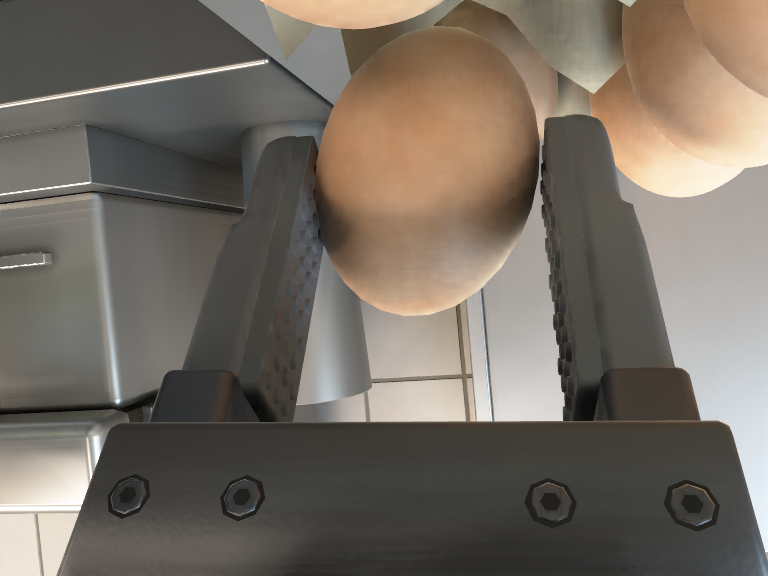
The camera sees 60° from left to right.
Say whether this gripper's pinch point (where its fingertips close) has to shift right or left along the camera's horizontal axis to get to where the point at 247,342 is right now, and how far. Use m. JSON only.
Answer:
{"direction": "left", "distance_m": 0.029}

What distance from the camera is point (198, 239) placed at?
2.167 ft

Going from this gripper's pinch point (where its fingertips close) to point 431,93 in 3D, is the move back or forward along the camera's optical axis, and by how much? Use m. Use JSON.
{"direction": "back", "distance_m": 0.023}

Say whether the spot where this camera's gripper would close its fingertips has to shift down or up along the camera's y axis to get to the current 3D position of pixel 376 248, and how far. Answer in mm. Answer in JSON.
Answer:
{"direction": "down", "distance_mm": 18}

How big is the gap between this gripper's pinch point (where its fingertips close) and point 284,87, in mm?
342

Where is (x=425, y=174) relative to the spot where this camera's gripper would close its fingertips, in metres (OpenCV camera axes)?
(-0.002, 0.007, -0.023)

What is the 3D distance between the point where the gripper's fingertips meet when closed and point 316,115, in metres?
0.422

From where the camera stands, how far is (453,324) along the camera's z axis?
0.907 meters

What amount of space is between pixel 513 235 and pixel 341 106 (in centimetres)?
3.8

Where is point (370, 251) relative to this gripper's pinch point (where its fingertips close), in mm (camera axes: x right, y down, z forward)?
(-11, 19, -14)

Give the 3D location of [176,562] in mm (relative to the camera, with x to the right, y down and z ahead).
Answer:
(-21, 28, 66)

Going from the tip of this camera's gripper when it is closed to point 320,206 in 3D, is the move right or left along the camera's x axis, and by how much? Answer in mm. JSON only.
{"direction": "left", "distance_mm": 21}

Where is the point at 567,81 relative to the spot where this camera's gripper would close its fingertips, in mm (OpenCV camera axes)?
(40, -31, 49)

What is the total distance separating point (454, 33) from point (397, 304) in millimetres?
48

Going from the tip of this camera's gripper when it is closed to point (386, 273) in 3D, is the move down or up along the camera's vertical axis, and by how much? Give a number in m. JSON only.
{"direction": "down", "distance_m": 0.022}

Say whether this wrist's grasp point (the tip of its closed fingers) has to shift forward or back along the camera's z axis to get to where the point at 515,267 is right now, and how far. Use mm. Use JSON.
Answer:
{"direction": "forward", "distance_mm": 317}

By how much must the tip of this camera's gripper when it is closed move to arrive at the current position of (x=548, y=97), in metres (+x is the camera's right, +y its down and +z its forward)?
(0.033, -0.024, 0.040)

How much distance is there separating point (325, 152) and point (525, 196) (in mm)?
36

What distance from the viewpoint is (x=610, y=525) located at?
0.062m

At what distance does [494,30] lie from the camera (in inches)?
6.10
